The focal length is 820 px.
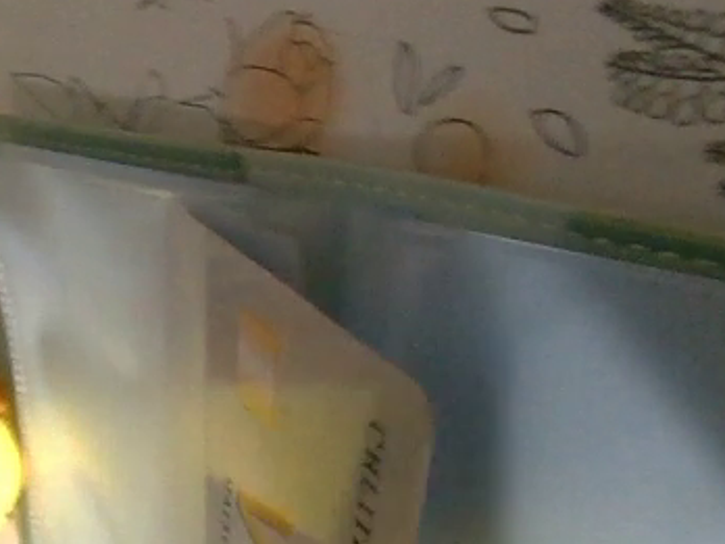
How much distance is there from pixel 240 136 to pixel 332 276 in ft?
0.081

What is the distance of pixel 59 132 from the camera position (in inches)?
5.23

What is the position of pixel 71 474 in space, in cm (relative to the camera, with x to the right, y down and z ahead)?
(-5.3, 3.7, 14.2)

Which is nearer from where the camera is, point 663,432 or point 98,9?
point 663,432

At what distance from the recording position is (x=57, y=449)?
14.3 cm

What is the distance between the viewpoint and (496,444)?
0.092 meters

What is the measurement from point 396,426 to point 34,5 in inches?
3.83

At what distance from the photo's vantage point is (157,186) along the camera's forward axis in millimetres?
117

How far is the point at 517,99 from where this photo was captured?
0.087m

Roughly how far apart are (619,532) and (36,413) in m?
0.106

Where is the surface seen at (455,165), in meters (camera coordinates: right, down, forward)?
(0.010, -0.012, 0.093)

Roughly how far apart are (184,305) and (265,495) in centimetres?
3.0

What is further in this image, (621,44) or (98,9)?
(98,9)

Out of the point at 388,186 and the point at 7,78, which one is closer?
the point at 388,186

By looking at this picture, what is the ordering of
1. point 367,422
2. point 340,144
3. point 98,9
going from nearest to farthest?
point 367,422 → point 340,144 → point 98,9

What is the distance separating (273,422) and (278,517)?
11 mm

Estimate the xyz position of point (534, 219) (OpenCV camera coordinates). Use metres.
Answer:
(0.017, -0.005, 0.087)

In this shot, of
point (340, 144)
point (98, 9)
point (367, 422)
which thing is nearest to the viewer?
point (367, 422)

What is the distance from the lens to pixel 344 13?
0.097 meters

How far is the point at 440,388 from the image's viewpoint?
0.311 feet

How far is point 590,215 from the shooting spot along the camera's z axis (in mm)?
85

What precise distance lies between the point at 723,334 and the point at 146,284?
0.075 metres

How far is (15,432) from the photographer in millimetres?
148
